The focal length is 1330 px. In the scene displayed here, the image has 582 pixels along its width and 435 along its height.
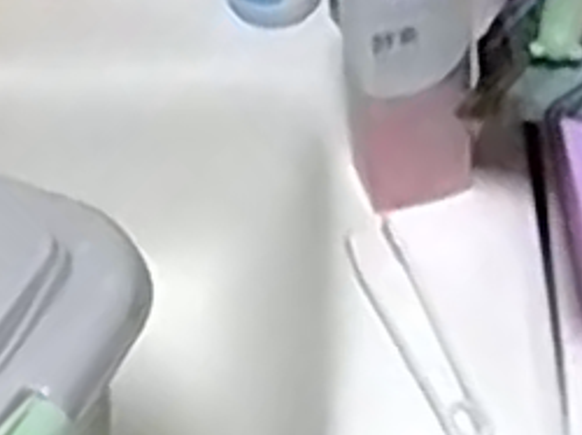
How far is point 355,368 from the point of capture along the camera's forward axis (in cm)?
66.2

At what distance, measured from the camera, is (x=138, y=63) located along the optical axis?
33.55 inches

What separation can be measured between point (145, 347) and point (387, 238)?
0.737 ft

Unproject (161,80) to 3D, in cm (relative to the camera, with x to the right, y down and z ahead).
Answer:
(-8.1, -8.6, 85.1)

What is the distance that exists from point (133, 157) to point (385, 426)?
29.8 cm

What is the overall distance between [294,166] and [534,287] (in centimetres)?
20.4

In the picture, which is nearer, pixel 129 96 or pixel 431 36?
pixel 431 36

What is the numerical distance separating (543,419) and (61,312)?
27.8 centimetres

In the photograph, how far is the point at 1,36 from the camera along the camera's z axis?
859 mm

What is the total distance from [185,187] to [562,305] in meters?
0.28

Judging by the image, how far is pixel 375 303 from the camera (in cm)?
67.5

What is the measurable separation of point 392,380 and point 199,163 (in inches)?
9.96

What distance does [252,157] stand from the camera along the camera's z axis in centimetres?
83.6

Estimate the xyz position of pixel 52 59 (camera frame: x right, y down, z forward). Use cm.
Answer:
(-15.1, -10.0, 85.9)

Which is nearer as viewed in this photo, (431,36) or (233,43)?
(431,36)

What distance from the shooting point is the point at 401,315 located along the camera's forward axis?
2.190 ft

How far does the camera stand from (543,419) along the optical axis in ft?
2.04

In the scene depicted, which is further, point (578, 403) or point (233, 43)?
point (233, 43)

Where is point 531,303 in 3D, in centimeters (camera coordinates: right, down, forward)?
(12.3, 4.4, 67.3)

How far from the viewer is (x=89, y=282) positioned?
0.44 m

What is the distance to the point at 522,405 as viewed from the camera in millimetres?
627
